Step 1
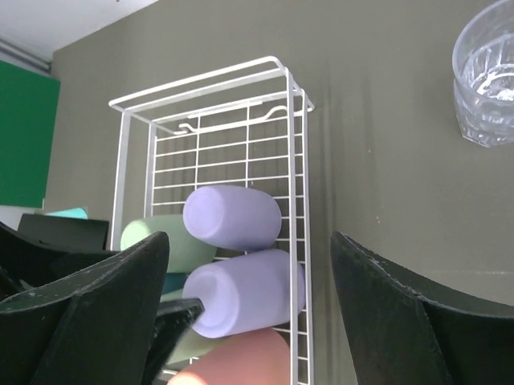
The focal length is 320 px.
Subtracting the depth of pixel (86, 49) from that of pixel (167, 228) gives -37 centimeters.
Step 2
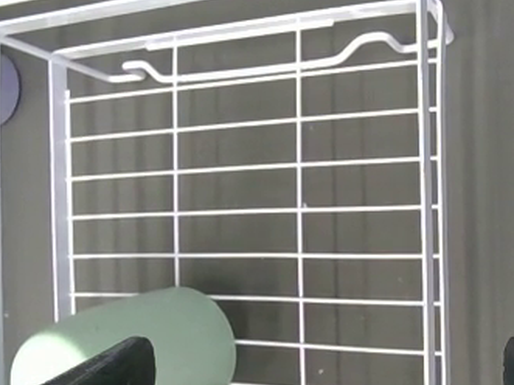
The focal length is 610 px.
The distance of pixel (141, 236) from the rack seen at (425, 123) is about 26 centimeters.
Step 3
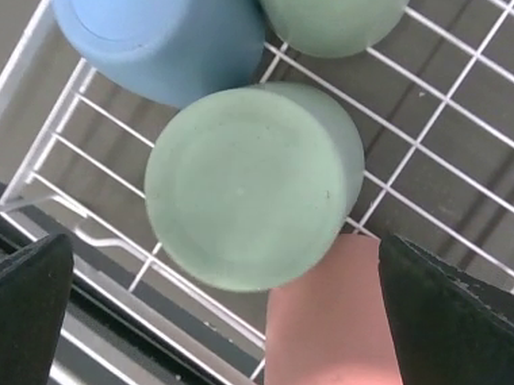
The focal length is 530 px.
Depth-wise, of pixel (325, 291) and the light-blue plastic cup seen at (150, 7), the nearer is the light-blue plastic cup seen at (150, 7).
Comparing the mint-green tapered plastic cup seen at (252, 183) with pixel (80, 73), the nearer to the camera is the mint-green tapered plastic cup seen at (252, 183).
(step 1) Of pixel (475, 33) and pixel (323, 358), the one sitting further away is pixel (323, 358).
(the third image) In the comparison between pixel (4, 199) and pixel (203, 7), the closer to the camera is pixel (203, 7).
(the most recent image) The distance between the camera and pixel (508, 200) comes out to 31 centimeters.
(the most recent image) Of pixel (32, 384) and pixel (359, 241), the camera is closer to pixel (32, 384).
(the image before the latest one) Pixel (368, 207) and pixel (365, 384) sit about 11 centimeters from each other.
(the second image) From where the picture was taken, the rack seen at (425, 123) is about 26 centimeters away.
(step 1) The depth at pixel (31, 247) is 22 centimeters.
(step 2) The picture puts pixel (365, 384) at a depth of 37 centimeters.
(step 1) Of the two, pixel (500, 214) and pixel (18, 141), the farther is pixel (18, 141).
